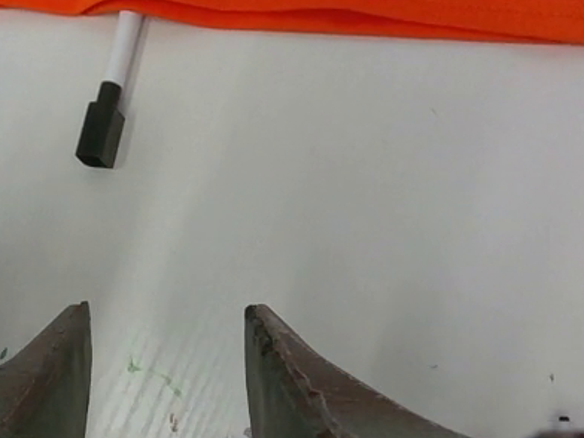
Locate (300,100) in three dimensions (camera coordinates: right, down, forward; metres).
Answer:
(0.002, -0.044, 0.248)

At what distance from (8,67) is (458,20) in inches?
7.26

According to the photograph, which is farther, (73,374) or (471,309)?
(471,309)

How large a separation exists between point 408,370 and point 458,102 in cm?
9.5

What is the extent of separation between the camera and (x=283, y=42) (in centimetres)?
25.6

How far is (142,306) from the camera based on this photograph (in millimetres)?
230

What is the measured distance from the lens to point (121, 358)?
8.85 inches

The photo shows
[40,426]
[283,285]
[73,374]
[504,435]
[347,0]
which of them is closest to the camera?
[40,426]

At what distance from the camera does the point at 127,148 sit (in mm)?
251

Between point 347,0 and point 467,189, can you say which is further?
point 347,0

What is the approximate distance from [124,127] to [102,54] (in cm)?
3.8

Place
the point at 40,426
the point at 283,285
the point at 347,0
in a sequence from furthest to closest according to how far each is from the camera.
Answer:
1. the point at 347,0
2. the point at 283,285
3. the point at 40,426

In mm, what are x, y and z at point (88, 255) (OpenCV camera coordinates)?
(-78, 14, 239)

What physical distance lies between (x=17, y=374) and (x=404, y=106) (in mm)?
181

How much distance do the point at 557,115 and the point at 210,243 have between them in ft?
0.407

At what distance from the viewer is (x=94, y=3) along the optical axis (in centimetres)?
26.1

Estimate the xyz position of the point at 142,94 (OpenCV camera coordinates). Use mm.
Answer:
(-61, -51, 257)

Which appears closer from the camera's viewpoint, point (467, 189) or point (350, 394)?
point (350, 394)

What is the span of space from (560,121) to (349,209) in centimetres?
7.4

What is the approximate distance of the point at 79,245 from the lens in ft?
0.790

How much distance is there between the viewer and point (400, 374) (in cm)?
21.3

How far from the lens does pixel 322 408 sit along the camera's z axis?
87mm

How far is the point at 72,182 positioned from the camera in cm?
24.9
